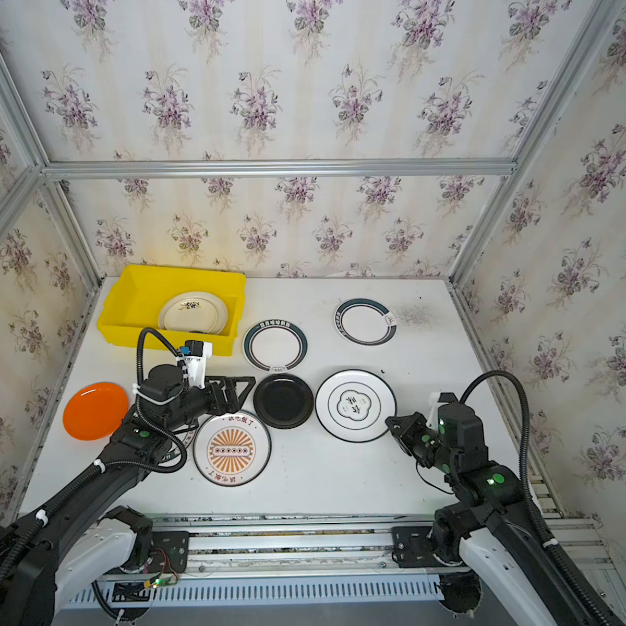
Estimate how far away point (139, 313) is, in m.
1.12
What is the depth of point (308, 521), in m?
0.80
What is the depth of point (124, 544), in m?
0.61
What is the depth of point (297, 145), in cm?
99.5
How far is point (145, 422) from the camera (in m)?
0.62
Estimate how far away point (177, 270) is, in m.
1.21
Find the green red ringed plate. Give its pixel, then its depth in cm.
(272, 345), 106.9 cm
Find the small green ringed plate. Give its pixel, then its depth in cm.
(368, 322), 114.2 cm
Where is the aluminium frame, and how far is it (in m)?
(38, 170), 0.925 m
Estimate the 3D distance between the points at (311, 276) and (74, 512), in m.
0.98
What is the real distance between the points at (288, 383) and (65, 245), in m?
0.75
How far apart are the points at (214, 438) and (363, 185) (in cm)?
78.6
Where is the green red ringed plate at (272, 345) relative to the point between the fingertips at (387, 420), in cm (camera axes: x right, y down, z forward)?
-24.5, -14.4, 24.4
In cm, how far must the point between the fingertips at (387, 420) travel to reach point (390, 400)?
4.5
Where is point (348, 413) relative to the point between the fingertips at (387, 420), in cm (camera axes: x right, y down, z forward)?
-7.9, -0.6, 3.0
